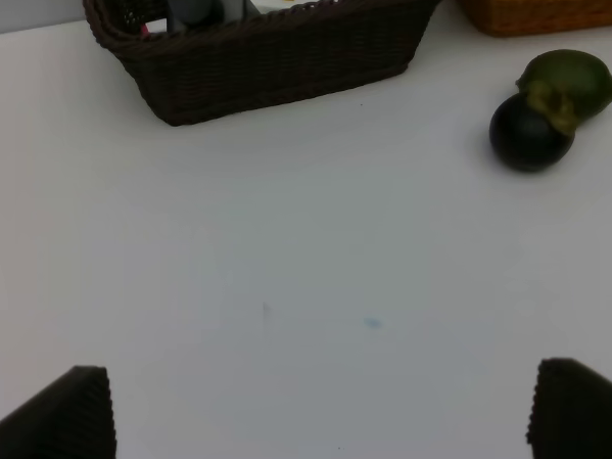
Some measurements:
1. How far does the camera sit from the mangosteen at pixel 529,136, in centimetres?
46.8 cm.
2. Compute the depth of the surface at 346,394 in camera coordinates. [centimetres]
38.7 cm.
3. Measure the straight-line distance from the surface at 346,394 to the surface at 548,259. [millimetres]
181 mm.
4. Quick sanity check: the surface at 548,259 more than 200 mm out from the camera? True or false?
True.
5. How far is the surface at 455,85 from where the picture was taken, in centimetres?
56.2 cm.
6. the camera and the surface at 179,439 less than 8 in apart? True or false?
False.
